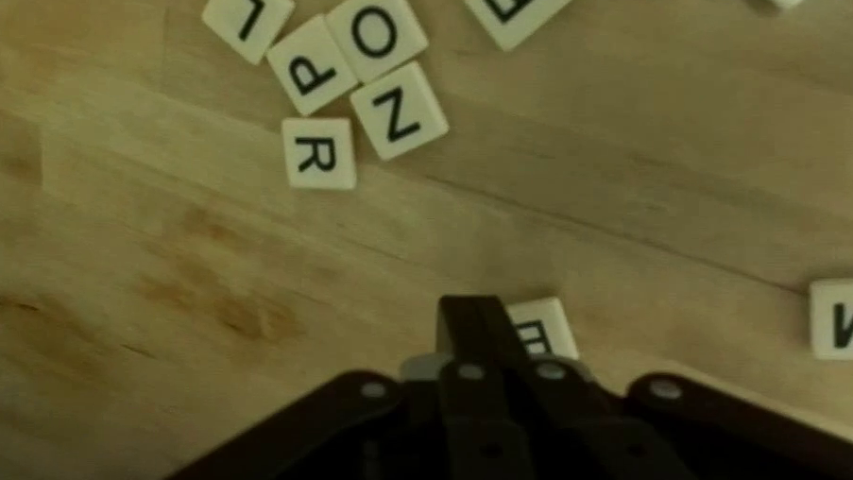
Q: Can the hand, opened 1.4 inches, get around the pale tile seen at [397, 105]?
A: Yes.
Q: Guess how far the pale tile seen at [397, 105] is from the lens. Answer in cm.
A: Approximately 16.7 centimetres.
